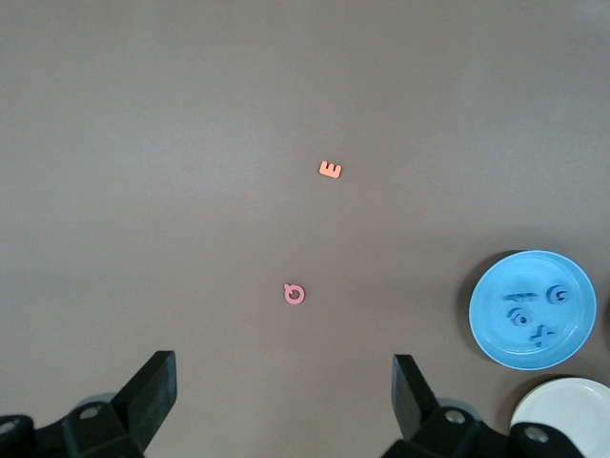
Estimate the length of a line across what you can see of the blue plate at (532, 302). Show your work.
Real size: about 19.5 cm
Edge pixels: (533, 251), (533, 369)
Apparent size = 369 - 251 = 118 px
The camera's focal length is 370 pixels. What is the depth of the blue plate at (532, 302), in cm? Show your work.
Distance = focal length * real size / apparent size = 370 * 19.5 / 118 = 61.1 cm
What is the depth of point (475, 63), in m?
0.568
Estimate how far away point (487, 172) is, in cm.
58.6
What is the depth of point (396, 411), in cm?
14.3
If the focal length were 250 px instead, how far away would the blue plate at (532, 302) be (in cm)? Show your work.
Distance = focal length * real size / apparent size = 250 * 19.5 / 118 = 41.3 cm
